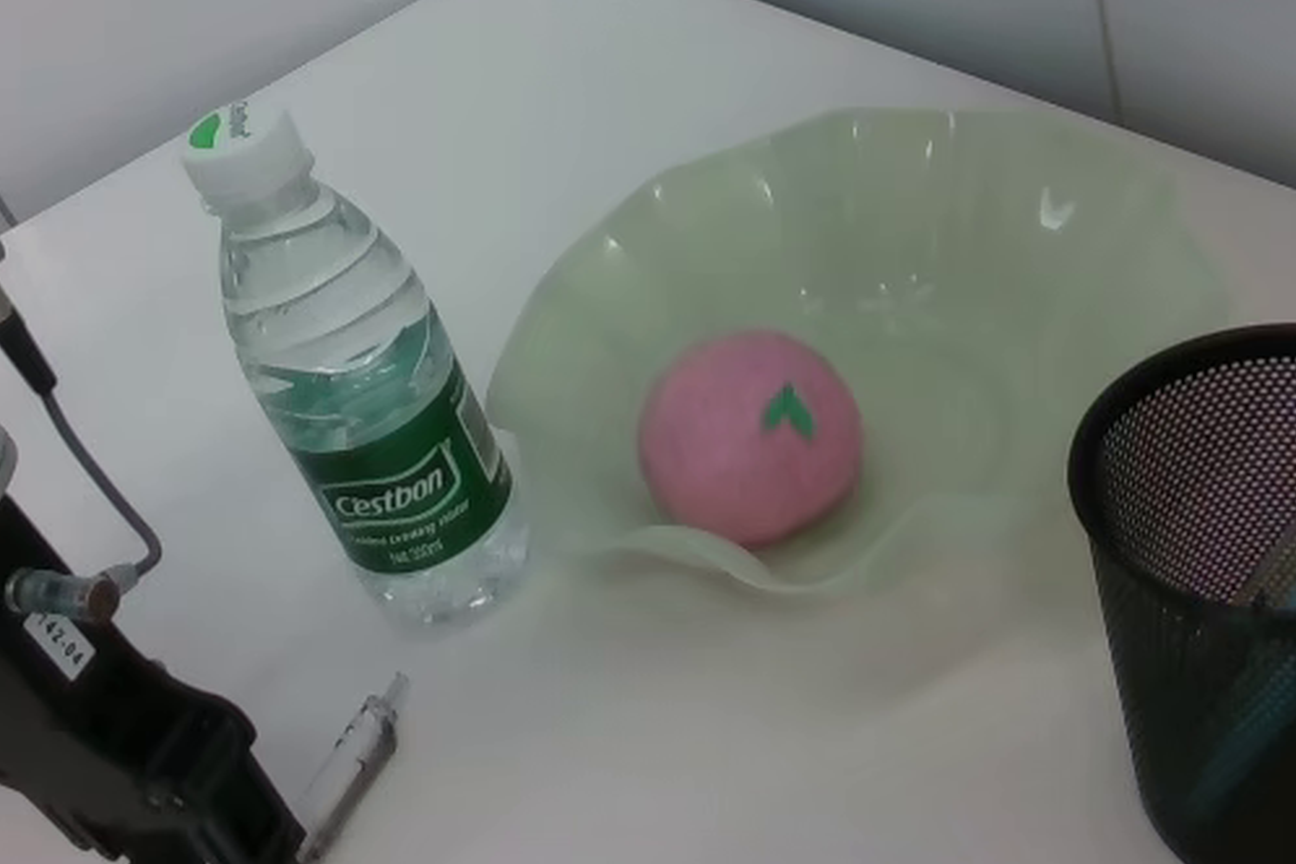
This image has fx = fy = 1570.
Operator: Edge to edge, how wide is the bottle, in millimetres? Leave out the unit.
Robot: 58
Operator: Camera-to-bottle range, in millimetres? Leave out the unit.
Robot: 451
